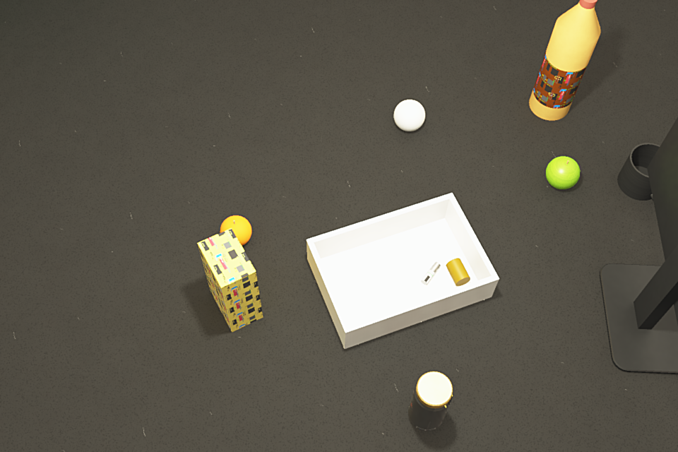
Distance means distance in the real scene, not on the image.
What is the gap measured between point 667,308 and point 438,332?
40.2 cm

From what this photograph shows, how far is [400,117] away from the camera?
1.654 m

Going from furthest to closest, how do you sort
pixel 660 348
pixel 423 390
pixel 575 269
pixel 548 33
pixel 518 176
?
pixel 548 33 > pixel 518 176 > pixel 575 269 > pixel 660 348 > pixel 423 390

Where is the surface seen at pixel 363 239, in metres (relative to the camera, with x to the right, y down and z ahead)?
(0.047, 0.025, 1.528)

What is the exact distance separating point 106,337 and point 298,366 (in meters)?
0.355

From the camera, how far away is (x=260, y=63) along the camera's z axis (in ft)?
5.885

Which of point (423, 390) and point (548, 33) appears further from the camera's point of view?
point (548, 33)

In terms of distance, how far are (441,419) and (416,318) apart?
0.199 m

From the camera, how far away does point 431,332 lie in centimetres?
145.6

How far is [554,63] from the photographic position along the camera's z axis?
1.590 m

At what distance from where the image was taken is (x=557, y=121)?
172.0 centimetres

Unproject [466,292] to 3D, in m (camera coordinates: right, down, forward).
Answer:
(0.231, 0.121, 1.429)

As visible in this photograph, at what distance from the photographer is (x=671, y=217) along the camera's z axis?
4.575 feet

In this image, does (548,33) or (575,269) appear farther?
(548,33)

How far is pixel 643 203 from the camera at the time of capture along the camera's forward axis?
5.294 ft

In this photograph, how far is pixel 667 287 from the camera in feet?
4.379

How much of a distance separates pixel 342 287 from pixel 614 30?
37.18 inches

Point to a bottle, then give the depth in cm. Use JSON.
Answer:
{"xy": [565, 61], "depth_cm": 156.8}

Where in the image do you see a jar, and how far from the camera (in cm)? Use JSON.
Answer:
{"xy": [430, 401], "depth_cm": 125.1}
